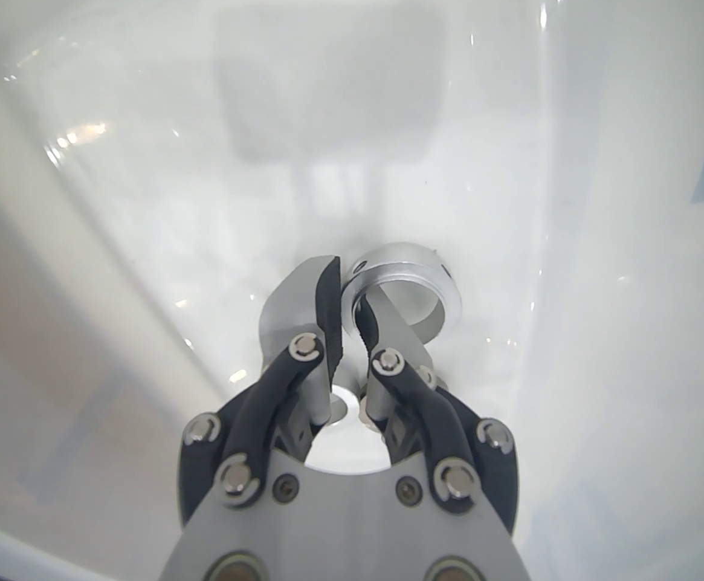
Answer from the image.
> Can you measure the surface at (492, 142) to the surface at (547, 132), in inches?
0.7 in
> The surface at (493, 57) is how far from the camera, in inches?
3.2 in
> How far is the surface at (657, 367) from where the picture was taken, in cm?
15.3 cm
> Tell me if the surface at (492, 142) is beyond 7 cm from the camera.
yes
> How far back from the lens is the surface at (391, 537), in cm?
5.1 cm
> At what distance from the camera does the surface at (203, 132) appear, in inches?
3.7 in
